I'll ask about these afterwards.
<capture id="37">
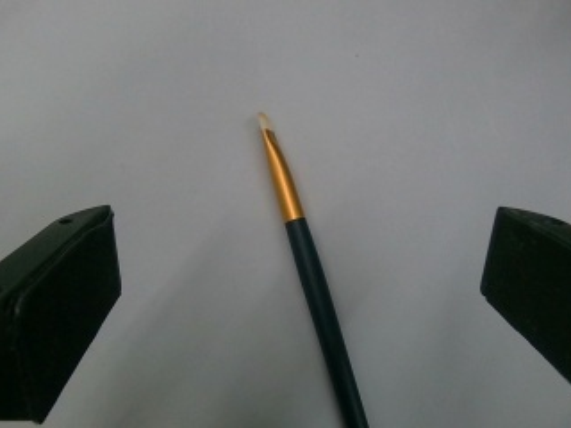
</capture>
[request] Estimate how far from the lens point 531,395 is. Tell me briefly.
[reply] Estimated at 129 mm.
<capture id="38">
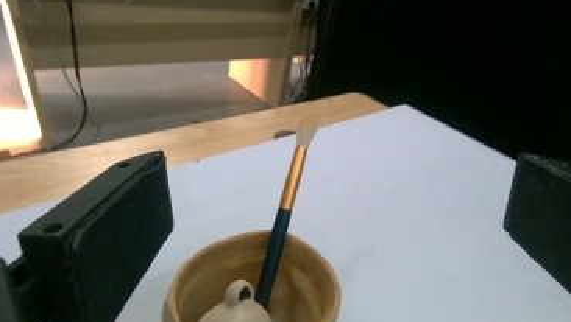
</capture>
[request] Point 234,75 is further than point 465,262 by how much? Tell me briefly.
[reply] Roughly 2005 mm farther from the camera.
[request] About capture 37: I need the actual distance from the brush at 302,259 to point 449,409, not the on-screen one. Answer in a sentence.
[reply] I get 66 mm.
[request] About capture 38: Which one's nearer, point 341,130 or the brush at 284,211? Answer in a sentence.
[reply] That's the brush at 284,211.
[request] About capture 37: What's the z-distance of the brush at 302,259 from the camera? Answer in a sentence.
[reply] The depth is 129 mm.
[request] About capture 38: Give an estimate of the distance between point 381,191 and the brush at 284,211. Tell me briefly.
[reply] Approximately 211 mm.
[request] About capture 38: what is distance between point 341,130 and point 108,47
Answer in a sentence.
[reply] I'd say 1201 mm.
